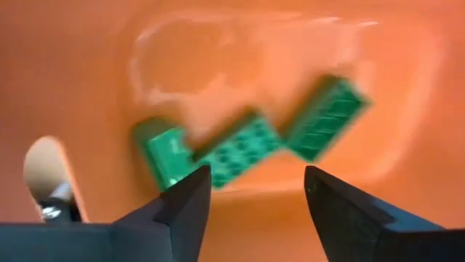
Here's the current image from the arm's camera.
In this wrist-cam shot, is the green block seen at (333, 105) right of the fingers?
Yes.

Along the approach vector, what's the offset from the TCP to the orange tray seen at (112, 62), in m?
0.076 meters.

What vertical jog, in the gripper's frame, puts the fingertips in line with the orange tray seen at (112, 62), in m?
0.046 meters up.

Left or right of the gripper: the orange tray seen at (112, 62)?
Left.

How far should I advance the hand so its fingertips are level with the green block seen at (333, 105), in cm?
10.2 centimeters.

